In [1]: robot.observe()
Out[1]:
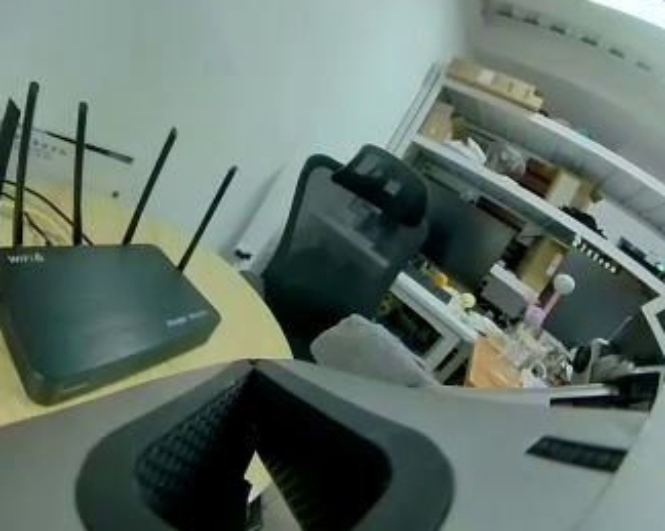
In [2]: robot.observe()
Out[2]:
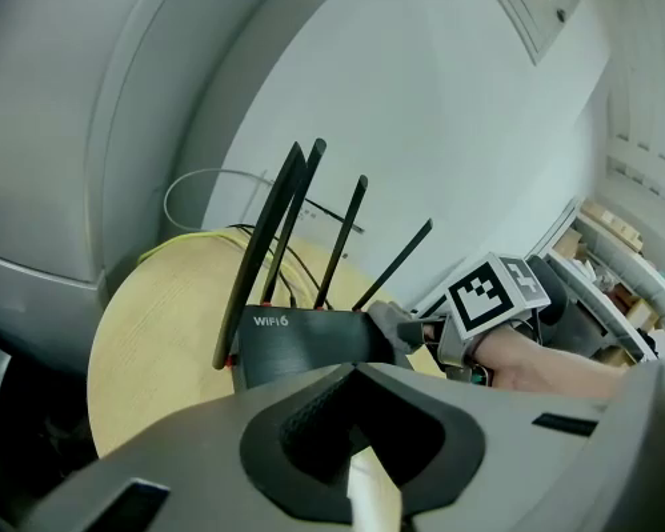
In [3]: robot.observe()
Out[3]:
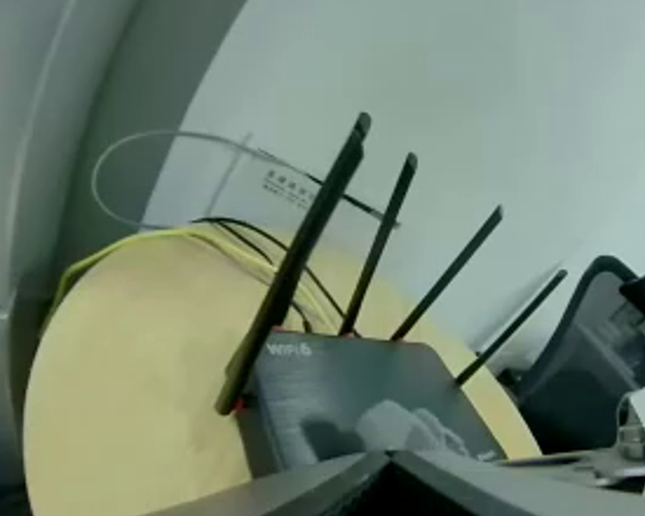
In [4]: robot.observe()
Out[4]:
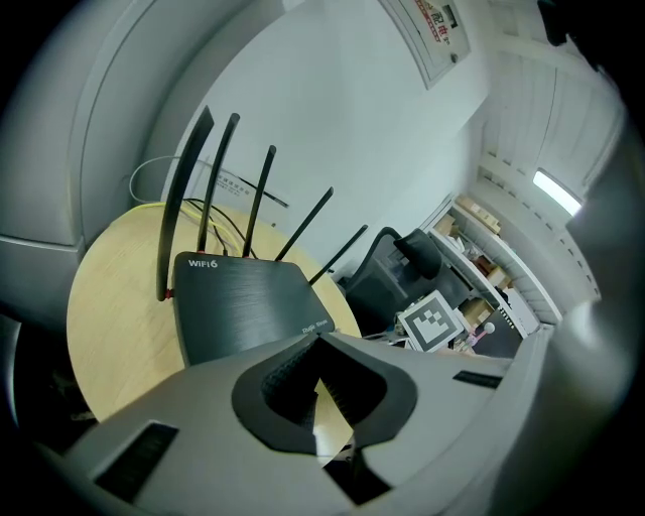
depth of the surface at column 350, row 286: 87.7 centimetres
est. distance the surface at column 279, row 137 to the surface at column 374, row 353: 52.9 centimetres
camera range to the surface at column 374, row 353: 6.9 centimetres
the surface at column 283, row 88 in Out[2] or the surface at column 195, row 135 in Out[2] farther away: the surface at column 195, row 135 in Out[2]
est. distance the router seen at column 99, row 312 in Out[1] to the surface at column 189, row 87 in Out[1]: 54.8 centimetres
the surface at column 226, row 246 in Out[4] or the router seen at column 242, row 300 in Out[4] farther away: the surface at column 226, row 246 in Out[4]
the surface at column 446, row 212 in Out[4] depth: 152.9 centimetres
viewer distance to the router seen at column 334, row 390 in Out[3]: 27.3 centimetres
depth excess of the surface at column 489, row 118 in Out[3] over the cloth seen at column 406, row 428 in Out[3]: 34.3 centimetres
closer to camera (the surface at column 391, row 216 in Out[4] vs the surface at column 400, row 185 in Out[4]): the surface at column 400, row 185 in Out[4]
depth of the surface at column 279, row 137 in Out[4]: 37.8 centimetres
